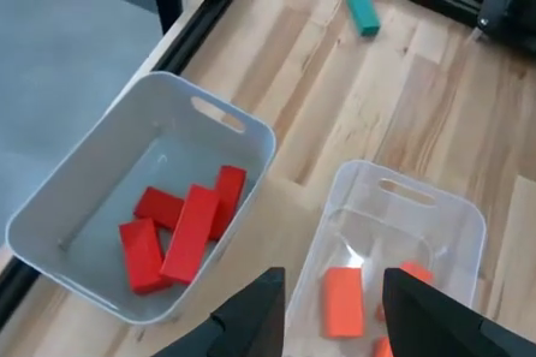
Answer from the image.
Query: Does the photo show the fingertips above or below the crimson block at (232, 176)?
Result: In the photo, the fingertips are below the crimson block at (232, 176).
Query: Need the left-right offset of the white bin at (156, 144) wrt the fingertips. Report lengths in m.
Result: 0.165 meters to the left or so.
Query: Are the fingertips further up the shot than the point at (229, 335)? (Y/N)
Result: Y.
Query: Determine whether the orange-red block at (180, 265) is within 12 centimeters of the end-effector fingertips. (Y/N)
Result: N
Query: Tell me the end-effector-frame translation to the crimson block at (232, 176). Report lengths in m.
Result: The TCP reaches the crimson block at (232, 176) after a tool-frame translation of 0.084 meters to the left, 0.035 meters down and 0.281 meters forward.
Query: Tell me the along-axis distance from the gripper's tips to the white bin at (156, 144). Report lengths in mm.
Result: 307 millimeters along the approach axis.
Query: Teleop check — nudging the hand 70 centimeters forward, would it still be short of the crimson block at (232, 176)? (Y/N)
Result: N
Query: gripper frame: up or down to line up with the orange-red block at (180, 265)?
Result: For pointing at the orange-red block at (180, 265), the required vertical shift in the end effector's frame is down.
